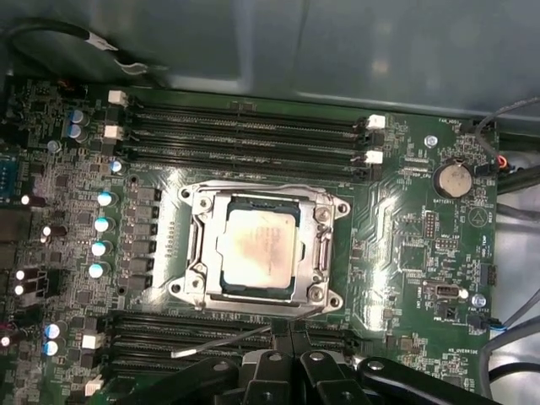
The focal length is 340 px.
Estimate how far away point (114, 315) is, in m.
0.19
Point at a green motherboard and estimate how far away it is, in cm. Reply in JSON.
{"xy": [413, 274], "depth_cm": 20.1}
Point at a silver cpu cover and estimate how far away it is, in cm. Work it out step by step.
Position in the image: (259, 257)
Opposite edges: (190, 242), (330, 253)
Size in pixels = √((330 − 190)² + (253 − 242)²) = 140 px
Real size ≈ 8.2 cm
Depth = focal length × real size / size in pixels = 340 × 8.2 / 140 = 19.9 cm
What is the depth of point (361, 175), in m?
0.19
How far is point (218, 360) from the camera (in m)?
0.11
